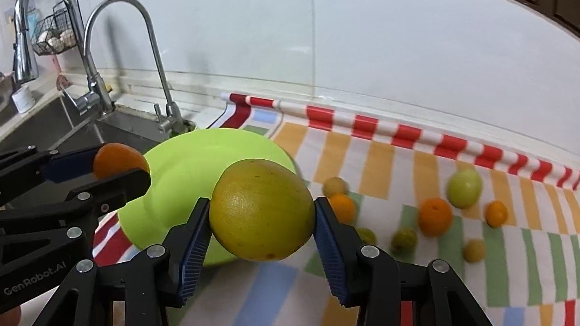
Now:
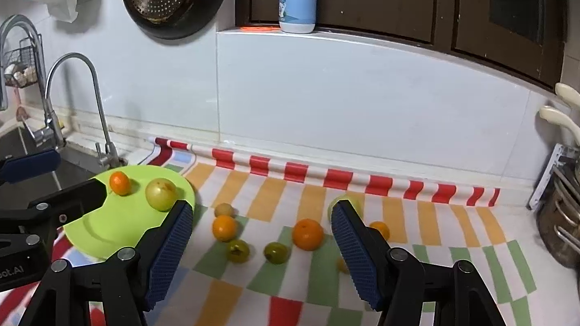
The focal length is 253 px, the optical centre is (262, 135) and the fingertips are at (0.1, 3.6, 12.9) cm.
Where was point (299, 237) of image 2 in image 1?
[429, 221]
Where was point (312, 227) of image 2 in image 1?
[443, 208]
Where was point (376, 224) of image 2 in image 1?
[495, 204]
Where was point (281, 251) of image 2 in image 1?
[411, 238]
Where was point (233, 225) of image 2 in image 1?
[350, 206]
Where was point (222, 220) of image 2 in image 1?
[338, 200]
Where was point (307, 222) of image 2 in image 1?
[438, 201]
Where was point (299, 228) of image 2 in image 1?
[429, 209]
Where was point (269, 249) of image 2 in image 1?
[399, 238]
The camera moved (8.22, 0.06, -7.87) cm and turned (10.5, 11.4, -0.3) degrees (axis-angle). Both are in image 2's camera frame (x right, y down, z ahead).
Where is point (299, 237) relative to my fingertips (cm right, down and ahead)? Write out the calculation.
In image 1: (429, 221)
Lens distortion: too large to triangulate
Depth by eye: about 29.5 cm
Right of the camera: about 4.6 cm
Down from the camera: about 12.8 cm
Offset = (right, down, depth) - fingertips = (4.6, 12.8, 29.5) - (0.1, 3.6, 12.9) = (4.5, 9.2, 16.6) cm
Between the fingers? no
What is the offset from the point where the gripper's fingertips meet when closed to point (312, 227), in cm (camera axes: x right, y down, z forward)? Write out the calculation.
In image 1: (443, 208)
Lens distortion: too large to triangulate
Depth by eye: about 29.6 cm
Right of the camera: about 6.3 cm
Down from the camera: about 11.5 cm
Offset = (right, down, depth) - fingertips = (6.3, 11.5, 29.6) - (0.1, 3.6, 12.9) = (6.2, 7.9, 16.7) cm
Between the fingers? no
